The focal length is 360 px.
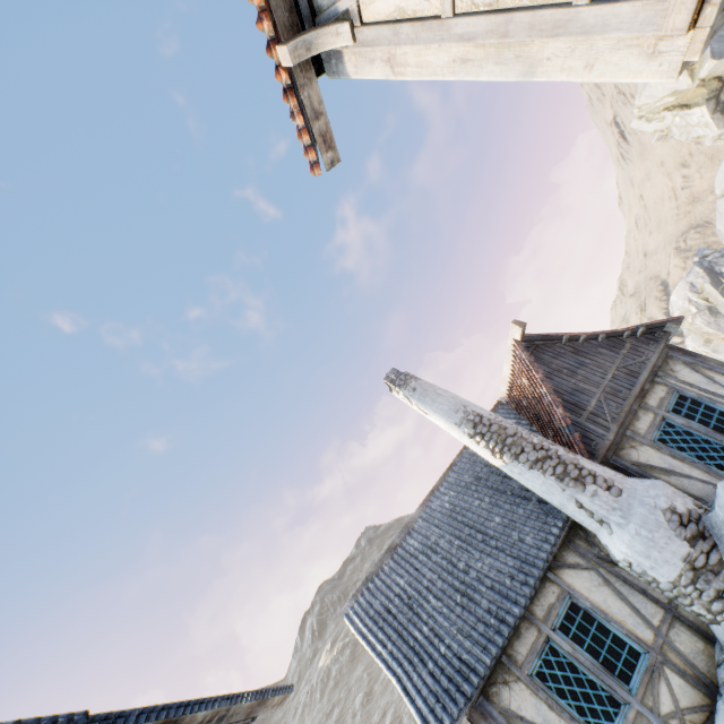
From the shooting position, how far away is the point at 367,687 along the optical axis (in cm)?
5225

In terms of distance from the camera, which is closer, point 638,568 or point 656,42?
point 656,42

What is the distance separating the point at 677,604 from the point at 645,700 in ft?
5.47

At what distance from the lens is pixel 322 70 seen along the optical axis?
3.66 metres

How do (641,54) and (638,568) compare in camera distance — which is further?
(638,568)

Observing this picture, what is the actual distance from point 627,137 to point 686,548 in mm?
83391

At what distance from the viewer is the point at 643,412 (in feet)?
26.6

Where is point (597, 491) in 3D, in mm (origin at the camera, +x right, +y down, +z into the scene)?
(4370, 2400, 6707)

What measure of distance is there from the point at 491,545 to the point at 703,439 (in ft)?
16.1

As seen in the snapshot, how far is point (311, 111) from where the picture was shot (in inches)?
145

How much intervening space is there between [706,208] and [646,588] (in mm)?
55102

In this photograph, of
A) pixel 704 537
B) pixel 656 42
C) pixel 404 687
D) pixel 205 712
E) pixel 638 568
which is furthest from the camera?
pixel 404 687

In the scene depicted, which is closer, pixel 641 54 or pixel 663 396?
pixel 641 54

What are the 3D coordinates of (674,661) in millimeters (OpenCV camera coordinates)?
(5228, 5001, 6051)

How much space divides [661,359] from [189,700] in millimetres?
11308

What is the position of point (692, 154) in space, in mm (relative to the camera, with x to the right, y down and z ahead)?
(42875, -26898, 46906)

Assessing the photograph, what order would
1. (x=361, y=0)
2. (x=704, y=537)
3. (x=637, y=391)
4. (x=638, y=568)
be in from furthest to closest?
(x=637, y=391) → (x=638, y=568) → (x=704, y=537) → (x=361, y=0)

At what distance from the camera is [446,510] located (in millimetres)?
9602

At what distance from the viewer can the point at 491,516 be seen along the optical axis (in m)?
8.58

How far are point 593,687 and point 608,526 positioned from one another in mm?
2572

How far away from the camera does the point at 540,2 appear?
2.22m

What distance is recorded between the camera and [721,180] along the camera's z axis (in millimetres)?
33656

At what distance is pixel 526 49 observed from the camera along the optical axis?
8.07 feet
